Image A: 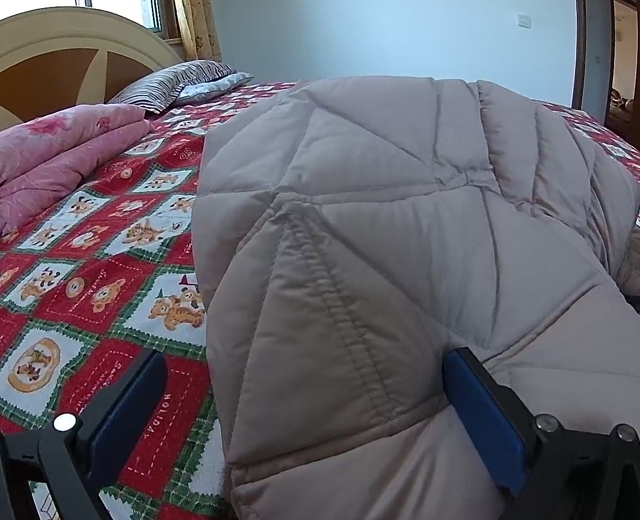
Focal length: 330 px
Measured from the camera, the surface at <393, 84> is 16.2 centimetres away.
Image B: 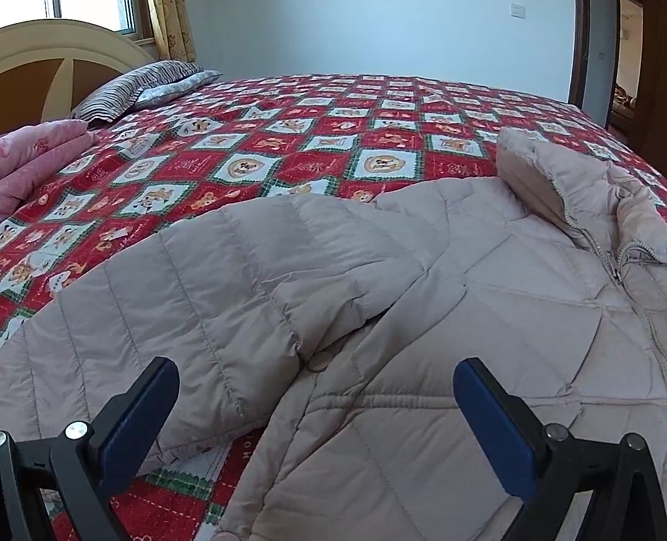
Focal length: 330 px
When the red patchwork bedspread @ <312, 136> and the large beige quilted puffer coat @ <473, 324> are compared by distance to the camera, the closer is the large beige quilted puffer coat.
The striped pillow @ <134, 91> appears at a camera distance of 92.1 centimetres.
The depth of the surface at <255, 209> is 22.8 centimetres.
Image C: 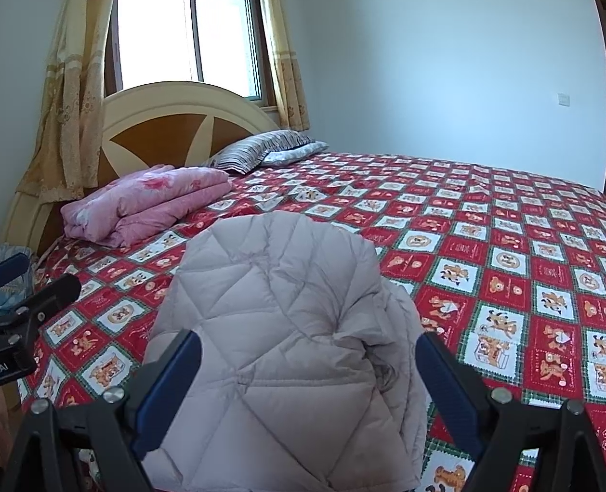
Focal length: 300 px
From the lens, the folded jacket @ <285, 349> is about 22.9 centimetres away.
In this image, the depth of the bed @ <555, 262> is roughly 43.4 centimetres.
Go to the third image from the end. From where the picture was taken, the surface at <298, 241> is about 10.4 centimetres away.
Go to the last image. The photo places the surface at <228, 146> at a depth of 163.3 centimetres.
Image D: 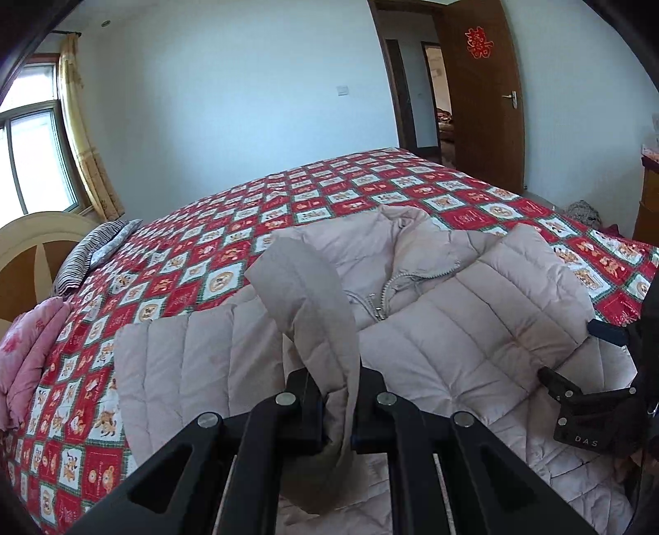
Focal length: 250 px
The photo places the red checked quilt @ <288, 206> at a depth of 67.9 centimetres.
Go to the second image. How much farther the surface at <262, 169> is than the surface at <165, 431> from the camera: 28.6 centimetres.
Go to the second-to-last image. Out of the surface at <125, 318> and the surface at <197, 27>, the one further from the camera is the surface at <197, 27>.
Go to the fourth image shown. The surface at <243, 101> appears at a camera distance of 155.7 centimetres.
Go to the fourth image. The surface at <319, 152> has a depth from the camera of 194.6 centimetres.
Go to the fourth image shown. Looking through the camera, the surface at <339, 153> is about 197.8 centimetres away.
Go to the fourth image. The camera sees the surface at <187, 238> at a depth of 69.6 centimetres.
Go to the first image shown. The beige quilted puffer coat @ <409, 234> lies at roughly 11.8 centimetres from the camera.
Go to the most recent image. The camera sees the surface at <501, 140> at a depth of 157.2 centimetres.
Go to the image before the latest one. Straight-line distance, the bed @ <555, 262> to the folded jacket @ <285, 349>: 56.8 centimetres.
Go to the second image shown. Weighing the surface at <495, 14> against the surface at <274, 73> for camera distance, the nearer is the surface at <495, 14>.
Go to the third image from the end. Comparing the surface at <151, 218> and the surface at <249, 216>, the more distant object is the surface at <151, 218>.
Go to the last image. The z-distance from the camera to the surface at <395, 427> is 6.3 centimetres.
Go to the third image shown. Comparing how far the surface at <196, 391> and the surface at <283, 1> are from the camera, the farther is the surface at <283, 1>.
